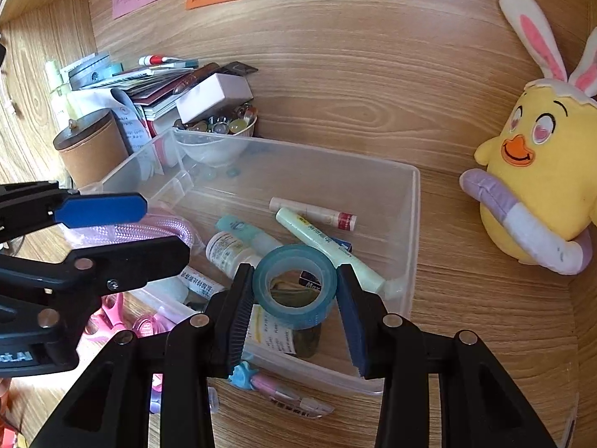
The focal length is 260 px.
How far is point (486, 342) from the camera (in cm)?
14.0
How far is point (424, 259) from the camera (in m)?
0.206
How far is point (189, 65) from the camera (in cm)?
29.8
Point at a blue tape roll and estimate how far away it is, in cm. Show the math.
Position in the image: (292, 256)
Opposite edges: (273, 316), (320, 251)
Size in the image = sqrt((320 - 273)^2 + (316 - 251)^2) = 80 px
True size: about 3.7 cm
Depth = focal length * true size / size in the image = 260 * 3.7 / 80 = 12.0 cm
